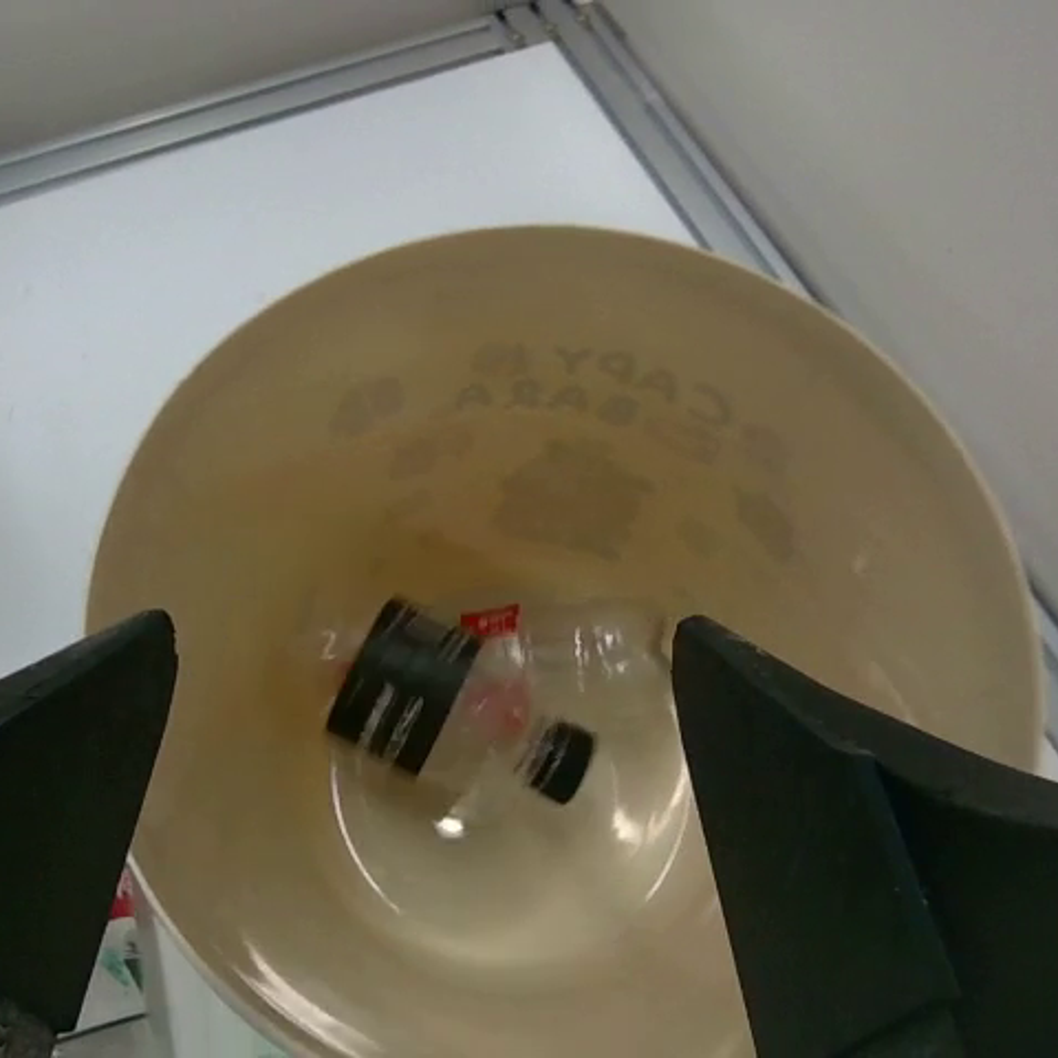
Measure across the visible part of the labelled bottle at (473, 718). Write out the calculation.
Actual span ≈ 12.1 cm
Edge pixels: (324, 649), (584, 770)
Span in the image = sqrt((584 - 324)^2 + (770 - 649)^2) = 287 px
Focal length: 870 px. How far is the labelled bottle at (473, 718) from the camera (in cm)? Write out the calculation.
Distance from the camera = focal length * actual span / span in the image = 870 * 12.1 / 287 = 36.7 cm
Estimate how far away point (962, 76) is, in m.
0.40
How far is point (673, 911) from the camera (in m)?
0.35
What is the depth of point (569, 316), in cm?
28.9
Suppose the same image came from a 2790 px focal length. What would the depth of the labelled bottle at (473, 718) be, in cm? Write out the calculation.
Distance from the camera = focal length * actual span / span in the image = 2790 * 12.1 / 287 = 117.6 cm
